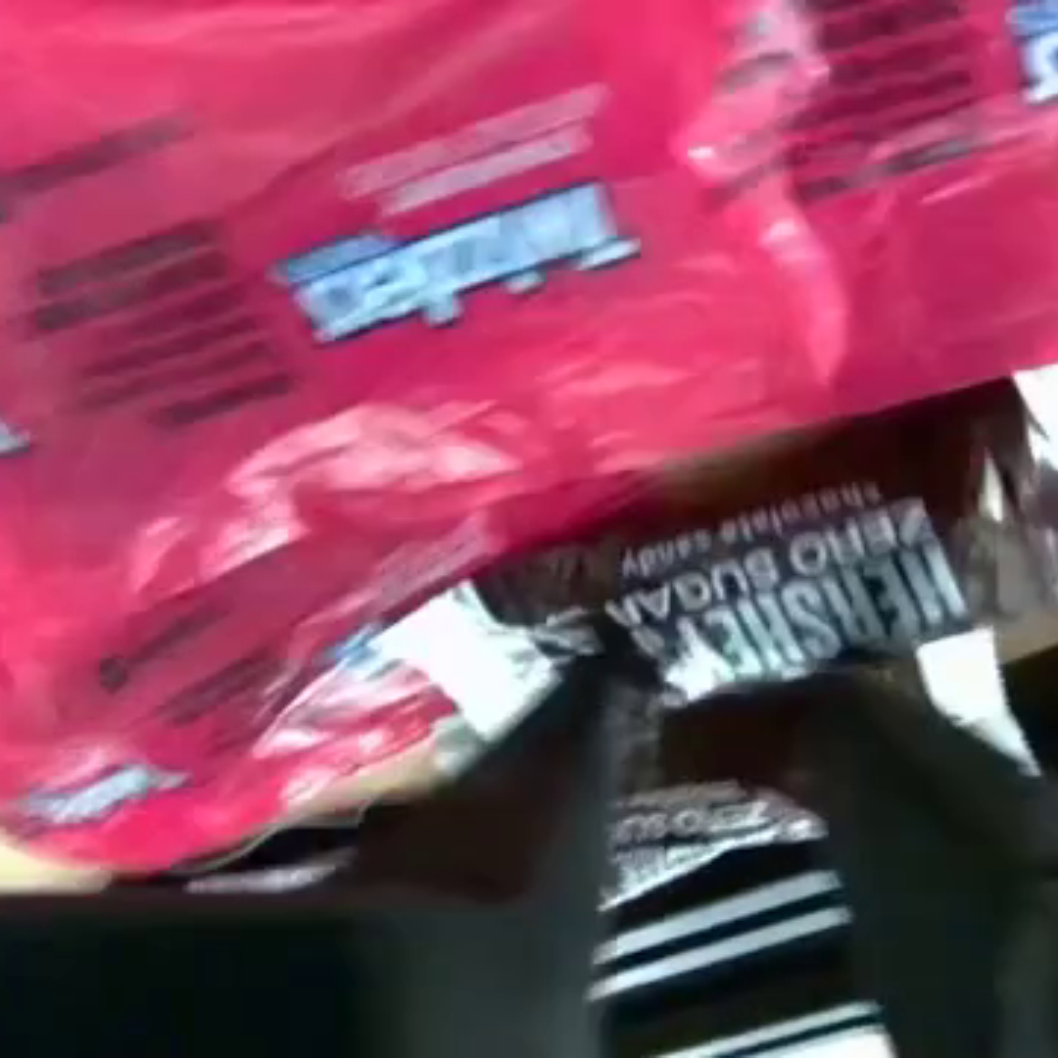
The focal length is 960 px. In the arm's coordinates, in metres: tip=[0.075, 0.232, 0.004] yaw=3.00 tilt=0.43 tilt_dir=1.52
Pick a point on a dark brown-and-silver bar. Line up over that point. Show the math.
Dark brown-and-silver bar: at (771, 601)
Going straight down, the gripper lands at: (729, 691)
Offset right in the picture ≈ 0.003 m
Offset up in the picture ≈ 0.018 m
Picture right, in the arm's axes = (cos(yaw), sin(yaw)) = (cos(3.00), sin(3.00)) = (-0.990, 0.141)
Picture up, in the arm's axes = (-sin(yaw), cos(yaw)) = (-0.141, -0.990)
Move = offset right · picture right + offset up · picture up = 0.003 · (-0.990, 0.141) + 0.018 · (-0.141, -0.990) = (-0.006, -0.017) m
Goal = tip + move = (0.075, 0.232) + (-0.006, -0.017) = (0.069, 0.215) m
Distance to move = √((-0.006)² + (-0.017)²) = 0.018 m
Lined up before the move (within 0.02 m)? 0.018 < 0.02, so yes
